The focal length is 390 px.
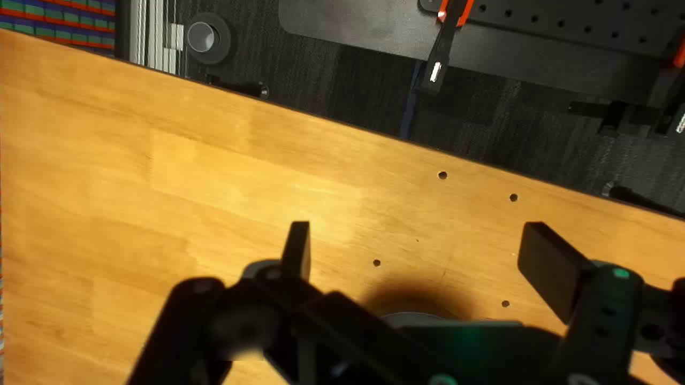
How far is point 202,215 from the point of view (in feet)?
1.674

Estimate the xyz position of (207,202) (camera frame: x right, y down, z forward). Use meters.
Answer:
(-0.176, 0.010, 0.504)

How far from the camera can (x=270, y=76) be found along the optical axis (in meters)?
1.350

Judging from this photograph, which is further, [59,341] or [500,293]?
[59,341]

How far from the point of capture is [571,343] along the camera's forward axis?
0.258ft

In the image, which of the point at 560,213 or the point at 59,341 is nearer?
the point at 560,213

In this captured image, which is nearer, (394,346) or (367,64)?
(394,346)

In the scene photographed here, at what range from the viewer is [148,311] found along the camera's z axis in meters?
0.566

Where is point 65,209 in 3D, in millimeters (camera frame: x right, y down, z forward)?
(-388, 21, 547)

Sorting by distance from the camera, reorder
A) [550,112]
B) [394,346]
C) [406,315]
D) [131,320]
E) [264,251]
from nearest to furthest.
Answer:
[394,346] < [406,315] < [264,251] < [131,320] < [550,112]

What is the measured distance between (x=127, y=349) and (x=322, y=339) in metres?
0.633

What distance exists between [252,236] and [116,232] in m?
0.200

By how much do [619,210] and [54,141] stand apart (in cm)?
69.3

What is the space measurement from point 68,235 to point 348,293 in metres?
0.406

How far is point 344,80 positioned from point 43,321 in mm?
1020

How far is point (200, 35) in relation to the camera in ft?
4.275

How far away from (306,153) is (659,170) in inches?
50.74

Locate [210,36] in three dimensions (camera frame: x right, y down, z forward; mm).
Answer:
(-445, -522, 1299)

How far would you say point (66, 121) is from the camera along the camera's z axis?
511 mm

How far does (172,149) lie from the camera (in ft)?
1.621

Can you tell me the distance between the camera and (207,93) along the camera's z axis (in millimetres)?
469

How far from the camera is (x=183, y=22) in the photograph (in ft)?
4.434

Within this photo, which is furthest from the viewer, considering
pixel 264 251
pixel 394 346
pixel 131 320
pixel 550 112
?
pixel 550 112
